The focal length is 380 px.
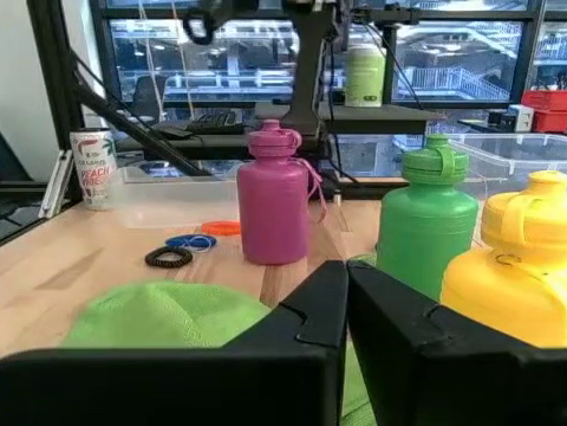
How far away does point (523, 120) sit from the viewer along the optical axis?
2.24m

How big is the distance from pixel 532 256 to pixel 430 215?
0.378 feet

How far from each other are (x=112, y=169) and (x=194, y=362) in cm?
69.0

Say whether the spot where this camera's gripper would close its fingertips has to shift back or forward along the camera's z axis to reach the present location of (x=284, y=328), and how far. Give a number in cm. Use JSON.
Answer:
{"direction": "back", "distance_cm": 4.4}

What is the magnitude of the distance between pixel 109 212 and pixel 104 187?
5.1cm

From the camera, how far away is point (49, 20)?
0.61m

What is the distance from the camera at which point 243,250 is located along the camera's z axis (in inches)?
18.62

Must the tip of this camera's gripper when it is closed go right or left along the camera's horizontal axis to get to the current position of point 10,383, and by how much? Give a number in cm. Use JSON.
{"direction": "left", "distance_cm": 4.0}

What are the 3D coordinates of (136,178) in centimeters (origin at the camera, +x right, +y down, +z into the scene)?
(-24.3, -5.8, 64.9)

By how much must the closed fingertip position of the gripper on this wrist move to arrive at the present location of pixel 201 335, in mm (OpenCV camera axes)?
(-75, 71, 177)

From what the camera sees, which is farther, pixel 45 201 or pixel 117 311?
pixel 45 201

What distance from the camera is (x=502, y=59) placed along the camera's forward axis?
229.6 cm

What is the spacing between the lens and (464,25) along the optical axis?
2240mm

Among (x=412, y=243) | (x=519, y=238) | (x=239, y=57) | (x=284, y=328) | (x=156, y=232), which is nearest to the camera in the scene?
(x=284, y=328)

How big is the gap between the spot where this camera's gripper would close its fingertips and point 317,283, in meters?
0.02

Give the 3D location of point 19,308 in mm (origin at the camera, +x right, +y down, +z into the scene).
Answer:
(-256, 92, 380)

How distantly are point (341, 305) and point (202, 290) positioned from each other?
0.964 feet

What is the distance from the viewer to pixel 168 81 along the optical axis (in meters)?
2.27

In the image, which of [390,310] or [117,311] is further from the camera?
[117,311]

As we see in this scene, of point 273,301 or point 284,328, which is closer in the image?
point 284,328

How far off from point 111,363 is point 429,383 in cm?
4.0

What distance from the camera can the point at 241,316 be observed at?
317 millimetres

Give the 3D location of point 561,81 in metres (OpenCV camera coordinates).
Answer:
(1.822, -0.863, 2.448)

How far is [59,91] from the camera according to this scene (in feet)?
2.12

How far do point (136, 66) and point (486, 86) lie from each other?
2.12 m

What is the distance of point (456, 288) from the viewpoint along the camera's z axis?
7.42 inches

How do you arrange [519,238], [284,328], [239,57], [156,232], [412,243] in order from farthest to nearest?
[239,57], [156,232], [412,243], [519,238], [284,328]
